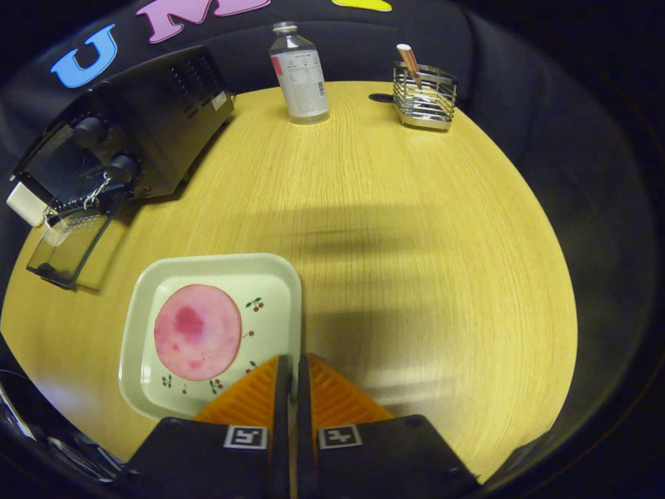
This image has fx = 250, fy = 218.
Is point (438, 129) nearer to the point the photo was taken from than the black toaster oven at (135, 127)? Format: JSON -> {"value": false}
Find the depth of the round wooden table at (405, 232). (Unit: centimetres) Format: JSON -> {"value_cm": 19.2}
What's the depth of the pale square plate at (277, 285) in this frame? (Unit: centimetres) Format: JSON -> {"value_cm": 17.3}
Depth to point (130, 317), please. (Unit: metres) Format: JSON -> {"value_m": 0.144}
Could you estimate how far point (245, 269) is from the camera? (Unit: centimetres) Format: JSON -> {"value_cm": 17.7}
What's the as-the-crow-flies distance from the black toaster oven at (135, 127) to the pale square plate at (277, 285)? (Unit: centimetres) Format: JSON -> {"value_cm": 22.3}
